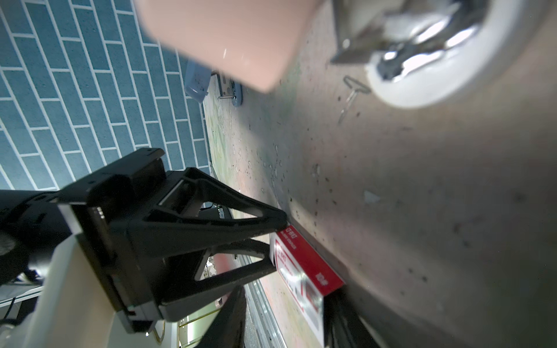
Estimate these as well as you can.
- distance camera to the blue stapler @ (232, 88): 18.1 cm
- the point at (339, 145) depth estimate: 7.4 cm
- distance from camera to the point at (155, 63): 55.5 cm
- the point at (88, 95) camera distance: 51.9 cm
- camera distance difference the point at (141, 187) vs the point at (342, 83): 4.5 cm
